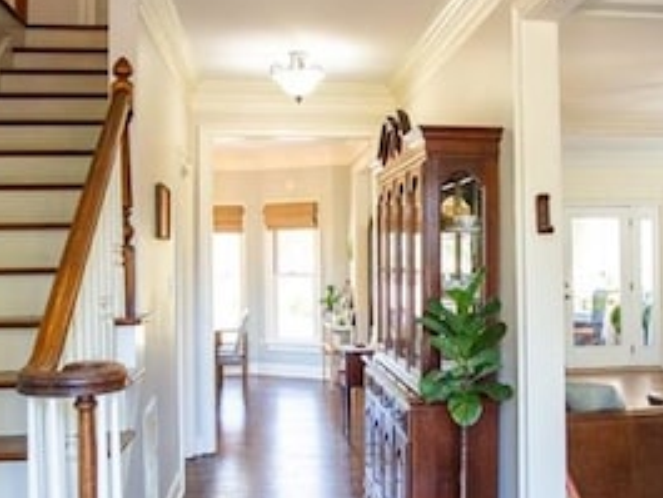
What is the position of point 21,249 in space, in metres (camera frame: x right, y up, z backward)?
(-1.43, -0.01, -3.70)

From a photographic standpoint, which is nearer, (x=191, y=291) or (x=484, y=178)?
(x=484, y=178)

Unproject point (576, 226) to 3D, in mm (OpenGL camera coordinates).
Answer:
(3159, 272, -9982)

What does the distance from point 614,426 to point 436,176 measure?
1.53 meters

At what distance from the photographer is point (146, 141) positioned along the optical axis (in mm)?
3783

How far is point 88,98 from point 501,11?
98.6 inches

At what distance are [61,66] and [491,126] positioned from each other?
2.93 m

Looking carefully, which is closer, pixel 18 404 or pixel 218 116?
pixel 18 404

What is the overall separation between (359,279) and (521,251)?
19.4ft

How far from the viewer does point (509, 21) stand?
335 centimetres

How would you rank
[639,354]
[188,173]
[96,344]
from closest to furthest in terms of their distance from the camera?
[96,344] → [188,173] → [639,354]

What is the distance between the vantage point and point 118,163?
3.02m

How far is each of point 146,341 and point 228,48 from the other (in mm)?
2171

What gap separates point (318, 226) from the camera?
33.3 ft

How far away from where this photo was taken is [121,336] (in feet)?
10.0

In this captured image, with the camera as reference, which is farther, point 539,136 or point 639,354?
point 639,354

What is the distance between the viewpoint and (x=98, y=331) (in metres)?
2.74

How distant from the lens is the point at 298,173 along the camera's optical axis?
1032 cm

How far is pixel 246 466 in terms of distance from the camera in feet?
18.5

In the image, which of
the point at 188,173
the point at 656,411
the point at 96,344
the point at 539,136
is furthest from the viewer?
the point at 188,173

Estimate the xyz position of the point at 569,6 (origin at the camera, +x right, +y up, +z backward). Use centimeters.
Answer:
(91, 92, -304)

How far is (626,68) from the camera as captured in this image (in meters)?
5.39

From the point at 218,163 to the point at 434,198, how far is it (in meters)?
7.53
